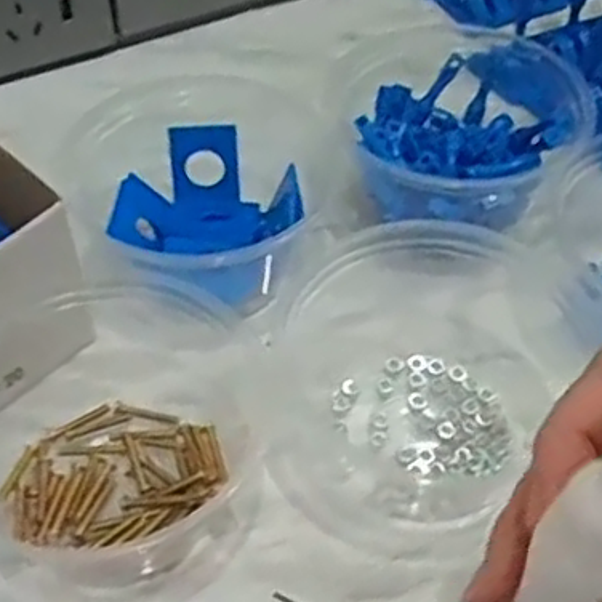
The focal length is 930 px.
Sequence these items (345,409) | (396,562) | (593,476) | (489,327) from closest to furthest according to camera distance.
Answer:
(593,476) < (396,562) < (345,409) < (489,327)

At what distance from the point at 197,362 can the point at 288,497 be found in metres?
0.076

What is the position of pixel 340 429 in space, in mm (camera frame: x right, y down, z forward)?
(15, 51, 365)

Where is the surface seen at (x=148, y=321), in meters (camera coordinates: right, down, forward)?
(-0.067, 0.009, 0.402)

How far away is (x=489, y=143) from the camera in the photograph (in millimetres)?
438

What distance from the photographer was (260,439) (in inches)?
14.46

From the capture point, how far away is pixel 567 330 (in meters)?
0.401

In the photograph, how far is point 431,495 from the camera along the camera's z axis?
34.9 centimetres

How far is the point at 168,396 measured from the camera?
38.4 cm

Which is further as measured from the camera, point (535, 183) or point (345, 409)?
point (535, 183)

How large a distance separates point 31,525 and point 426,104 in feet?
0.890

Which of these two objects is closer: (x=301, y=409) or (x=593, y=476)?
(x=593, y=476)

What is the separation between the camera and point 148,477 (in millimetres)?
341

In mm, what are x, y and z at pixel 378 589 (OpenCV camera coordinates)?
(27, 102, 329)

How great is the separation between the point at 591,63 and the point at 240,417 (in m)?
0.280

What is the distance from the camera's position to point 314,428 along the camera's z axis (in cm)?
36.8

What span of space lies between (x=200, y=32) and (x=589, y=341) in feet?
0.975

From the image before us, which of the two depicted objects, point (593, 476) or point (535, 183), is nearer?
point (593, 476)

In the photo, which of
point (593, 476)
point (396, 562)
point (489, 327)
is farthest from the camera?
point (489, 327)

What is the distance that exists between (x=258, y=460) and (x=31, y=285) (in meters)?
0.110

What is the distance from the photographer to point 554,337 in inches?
15.78

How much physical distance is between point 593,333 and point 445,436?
8.5 cm

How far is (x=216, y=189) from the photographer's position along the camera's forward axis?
1.439ft
